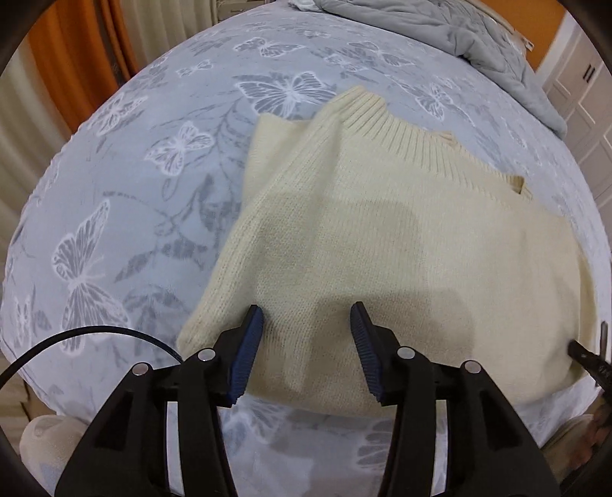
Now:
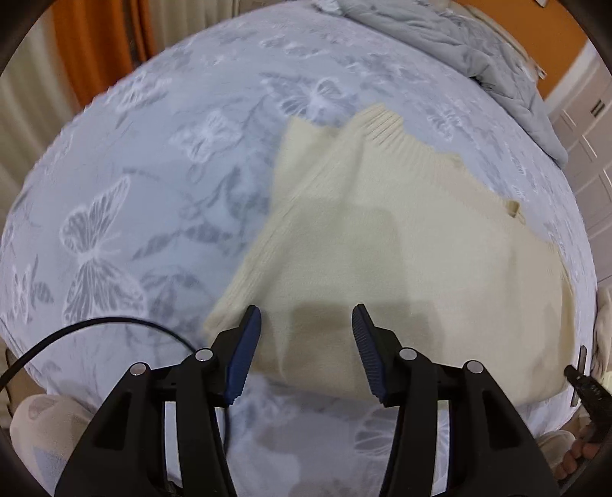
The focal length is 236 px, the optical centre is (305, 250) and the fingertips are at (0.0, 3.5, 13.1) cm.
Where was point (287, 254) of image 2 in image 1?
[260, 257]
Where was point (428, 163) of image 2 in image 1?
[418, 144]
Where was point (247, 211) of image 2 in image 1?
[222, 220]
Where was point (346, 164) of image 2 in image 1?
[319, 155]
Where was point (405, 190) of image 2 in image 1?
[393, 178]
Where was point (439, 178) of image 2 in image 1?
[432, 160]
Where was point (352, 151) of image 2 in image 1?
[325, 140]
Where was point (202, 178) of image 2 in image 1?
[176, 191]
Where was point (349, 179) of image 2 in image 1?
[324, 170]
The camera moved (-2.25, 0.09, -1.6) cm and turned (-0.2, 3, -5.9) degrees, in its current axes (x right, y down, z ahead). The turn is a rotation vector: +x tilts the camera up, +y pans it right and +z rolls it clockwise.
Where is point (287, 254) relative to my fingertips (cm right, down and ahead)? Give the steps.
Same point in image 1: (260, 257)
Lens distortion: small
With the camera's turn undone = (260, 257) rotated by (0.2, -3, 5.9) degrees = (247, 251)
Shift in x = 247 - 287 = -40 px
Pixels from centre = 247 - 305 = -58 px
Depth = (focal length * move right - pixels from centre * move ahead) / shift = (236 * (-2.25) - (-58) * (-1.6)) / (-40) = (-531 - 92.8) / (-40) = -623.8 / (-40) = 15.6 cm
Right of the camera = (x - centre x) * depth / focal length = (287 - 305) * 15.6 / 236 = -1.2 cm
Down from the camera = (y - centre y) * depth / focal length = (254 - 250) * 15.6 / 236 = 0.3 cm
From the fingertips = (right, down, depth) - fingertips = (-1.2, 0.3, 15.6) - (0.0, 3.5, 13.1) = (-1.2, -3.2, 2.5) cm
Between the fingers? no
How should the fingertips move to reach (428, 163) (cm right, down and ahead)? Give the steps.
Same point in image 1: (418, 144)
Lens distortion: too large to triangulate
Estimated depth ~ 21.8 cm
Right of the camera ~ 13.4 cm
Down from the camera ~ -9.4 cm
From the fingertips = (right, down, depth) - fingertips = (13.4, -9.4, 21.8) - (0.0, 3.5, 13.1) = (13.4, -12.9, 8.7) cm
Between the fingers? no
